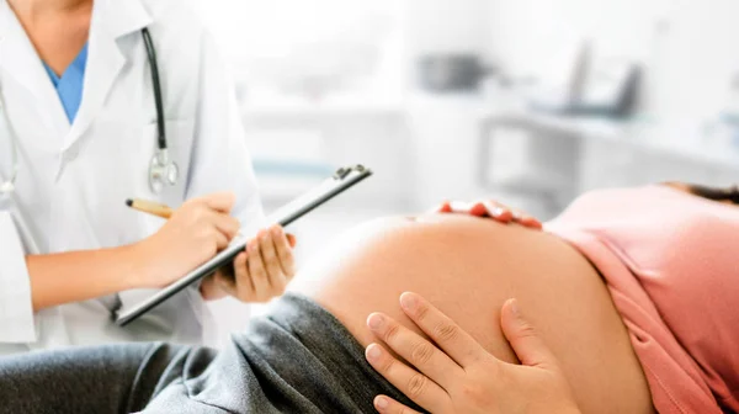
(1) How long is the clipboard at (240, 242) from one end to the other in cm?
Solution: About 30.5 cm
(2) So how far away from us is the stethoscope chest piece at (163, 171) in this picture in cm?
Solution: About 121.0 cm
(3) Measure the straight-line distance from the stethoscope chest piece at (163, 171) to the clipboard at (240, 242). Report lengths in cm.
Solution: About 13.0 cm
